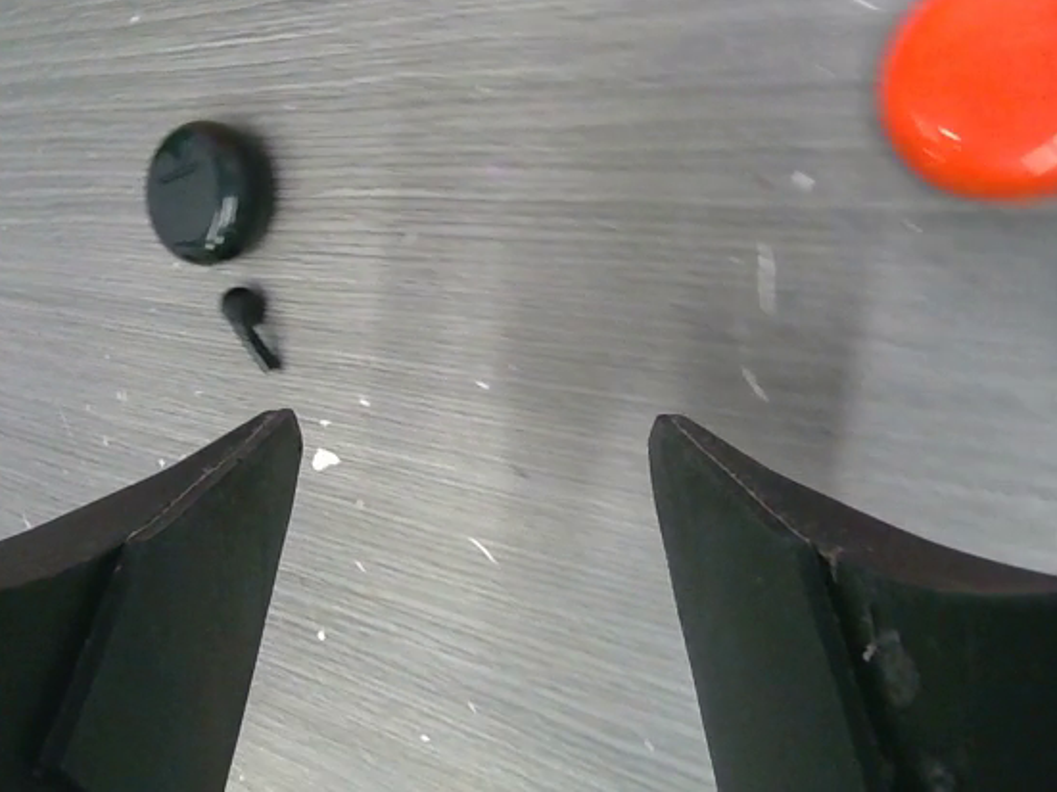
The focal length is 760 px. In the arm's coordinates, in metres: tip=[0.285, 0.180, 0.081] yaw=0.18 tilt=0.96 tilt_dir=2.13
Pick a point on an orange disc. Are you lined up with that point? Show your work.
Orange disc: pixel (994, 73)
Where the gripper would land if it went straight down: (588, 402)
Offset right in the image ≈ 0.092 m
Offset up in the image ≈ 0.069 m
Image right, in the arm's axes = (cos(yaw), sin(yaw)) = (cos(0.18), sin(0.18)) = (0.984, 0.179)
Image up, in the arm's axes = (-sin(yaw), cos(yaw)) = (-0.179, 0.984)
Move = offset right × image right + offset up × image up = 0.092 × (0.984, 0.179) + 0.069 × (-0.179, 0.984) = (0.078, 0.084) m
New position = tip + move = (0.285, 0.180) + (0.078, 0.084) = (0.363, 0.264) m
Distance to move = √(0.078² + 0.084²) = 0.115 m
Lined up (within 0.02 m)? 0.115 ≥ 0.02, so no
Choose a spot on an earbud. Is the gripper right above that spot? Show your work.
Earbud: pixel (244, 303)
Where the gripper would land if it went straight down: (588, 402)
Offset right in the image ≈ -0.120 m
Offset up in the image ≈ 0.029 m
Image right, in the arm's axes = (cos(yaw), sin(yaw)) = (cos(0.18), sin(0.18)) = (0.984, 0.179)
Image up, in the arm's axes = (-sin(yaw), cos(yaw)) = (-0.179, 0.984)
Move = offset right × image right + offset up × image up = -0.120 × (0.984, 0.179) + 0.029 × (-0.179, 0.984) = (-0.123, 0.007) m
New position = tip + move = (0.285, 0.180) + (-0.123, 0.007) = (0.162, 0.187) m
Distance to move = √((-0.123)² + 0.007²) = 0.123 m
Lined up (within 0.02 m)? 0.123 ≥ 0.02, so no
